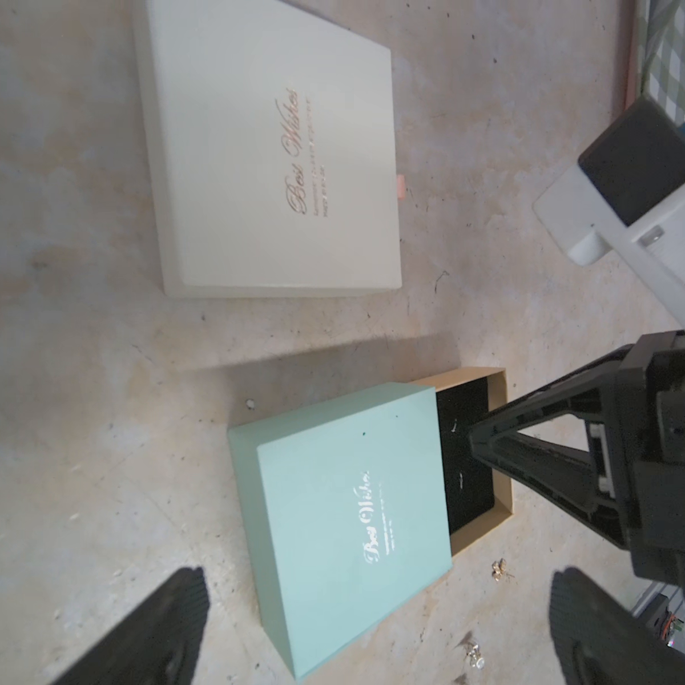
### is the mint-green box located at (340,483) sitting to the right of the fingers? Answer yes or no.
no

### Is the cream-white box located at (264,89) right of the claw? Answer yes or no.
no

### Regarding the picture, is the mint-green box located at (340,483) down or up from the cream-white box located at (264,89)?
down

